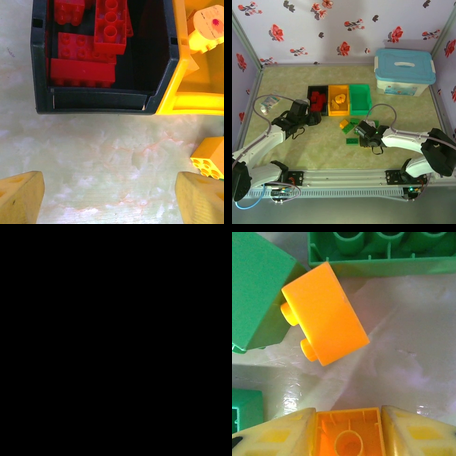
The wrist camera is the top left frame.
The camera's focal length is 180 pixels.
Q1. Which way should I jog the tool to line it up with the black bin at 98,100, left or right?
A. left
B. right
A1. A

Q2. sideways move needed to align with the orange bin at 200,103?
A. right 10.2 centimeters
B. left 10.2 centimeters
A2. A

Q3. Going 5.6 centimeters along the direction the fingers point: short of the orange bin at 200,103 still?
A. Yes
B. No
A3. A

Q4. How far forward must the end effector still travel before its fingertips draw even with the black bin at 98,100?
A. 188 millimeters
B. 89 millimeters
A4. B

